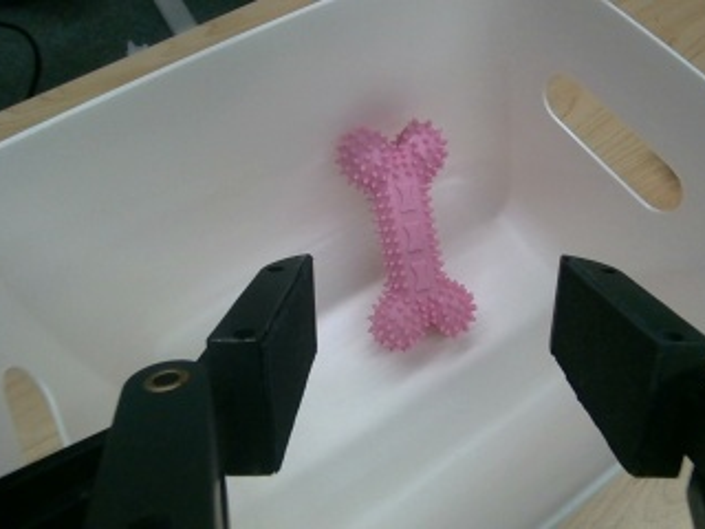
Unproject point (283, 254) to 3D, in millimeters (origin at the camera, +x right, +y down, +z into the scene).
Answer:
(-41, -6, 288)

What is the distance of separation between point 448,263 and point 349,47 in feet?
0.450

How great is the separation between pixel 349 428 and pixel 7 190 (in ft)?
0.593

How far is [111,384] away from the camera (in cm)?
23.9

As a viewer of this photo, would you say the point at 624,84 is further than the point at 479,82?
No

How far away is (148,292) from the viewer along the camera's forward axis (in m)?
0.250

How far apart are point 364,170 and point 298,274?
156 millimetres

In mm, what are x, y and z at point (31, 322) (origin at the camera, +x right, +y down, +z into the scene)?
(-127, 23, 199)

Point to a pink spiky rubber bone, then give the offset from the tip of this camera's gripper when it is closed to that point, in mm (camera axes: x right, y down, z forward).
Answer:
(408, 236), offset (10, -21, 131)

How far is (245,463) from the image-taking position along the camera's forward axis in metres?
0.078

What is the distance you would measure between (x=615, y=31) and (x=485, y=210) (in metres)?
0.134

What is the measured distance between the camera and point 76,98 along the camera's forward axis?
378 millimetres

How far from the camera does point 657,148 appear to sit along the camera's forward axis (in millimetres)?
183

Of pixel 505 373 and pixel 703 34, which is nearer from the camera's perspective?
pixel 505 373

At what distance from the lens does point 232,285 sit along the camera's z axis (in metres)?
0.282

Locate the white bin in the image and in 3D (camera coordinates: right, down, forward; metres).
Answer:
(695, 144), at (0.129, -0.045, 0.169)

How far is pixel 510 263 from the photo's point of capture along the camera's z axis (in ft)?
0.934

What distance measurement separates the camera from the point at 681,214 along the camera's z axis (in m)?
0.189

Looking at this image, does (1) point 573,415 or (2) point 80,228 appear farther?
(1) point 573,415
